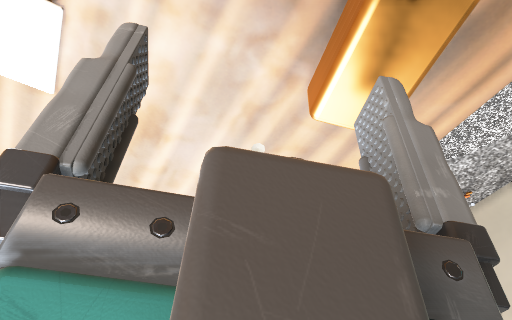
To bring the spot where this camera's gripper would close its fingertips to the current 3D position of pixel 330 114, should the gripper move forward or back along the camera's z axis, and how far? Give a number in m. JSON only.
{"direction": "forward", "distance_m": 0.033}

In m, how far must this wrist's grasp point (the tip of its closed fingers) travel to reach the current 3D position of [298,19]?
0.051

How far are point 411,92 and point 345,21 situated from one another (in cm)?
4.8

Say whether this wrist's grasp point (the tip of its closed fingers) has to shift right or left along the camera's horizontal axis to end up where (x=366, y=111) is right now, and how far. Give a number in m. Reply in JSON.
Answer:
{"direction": "right", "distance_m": 0.046}

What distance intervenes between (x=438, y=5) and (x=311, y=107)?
0.237ft

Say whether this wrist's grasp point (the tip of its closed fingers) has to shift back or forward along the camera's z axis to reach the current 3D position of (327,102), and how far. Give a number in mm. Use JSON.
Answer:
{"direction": "forward", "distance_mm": 28}

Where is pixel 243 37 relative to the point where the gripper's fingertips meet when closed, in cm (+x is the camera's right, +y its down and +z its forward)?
(-0.9, -3.1, 3.7)

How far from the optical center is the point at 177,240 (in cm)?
6.8

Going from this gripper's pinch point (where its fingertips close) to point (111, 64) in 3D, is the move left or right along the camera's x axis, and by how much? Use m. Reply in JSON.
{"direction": "left", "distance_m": 0.049}

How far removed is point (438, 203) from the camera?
0.337 ft

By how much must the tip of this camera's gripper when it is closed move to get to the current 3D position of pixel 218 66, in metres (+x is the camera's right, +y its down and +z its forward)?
(-0.024, -0.019, 0.050)

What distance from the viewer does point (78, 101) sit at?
0.101 meters

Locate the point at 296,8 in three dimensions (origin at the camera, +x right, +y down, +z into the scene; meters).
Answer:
(0.020, -0.076, 0.179)

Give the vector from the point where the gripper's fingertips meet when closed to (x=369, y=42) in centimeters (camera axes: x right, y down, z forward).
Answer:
(4.8, -1.7, 0.4)

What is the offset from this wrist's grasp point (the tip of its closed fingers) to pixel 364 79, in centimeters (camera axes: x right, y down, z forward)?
(5.0, -0.4, 1.7)

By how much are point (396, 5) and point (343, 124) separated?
0.212 ft

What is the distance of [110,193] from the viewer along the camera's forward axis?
0.235 feet

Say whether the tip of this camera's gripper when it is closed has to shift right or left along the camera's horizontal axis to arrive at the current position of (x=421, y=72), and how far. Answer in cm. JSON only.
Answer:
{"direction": "right", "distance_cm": 7.5}

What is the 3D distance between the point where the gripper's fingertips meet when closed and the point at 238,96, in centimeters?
6.6

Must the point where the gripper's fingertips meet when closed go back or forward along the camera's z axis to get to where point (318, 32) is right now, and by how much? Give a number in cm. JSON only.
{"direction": "forward", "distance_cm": 3.3}
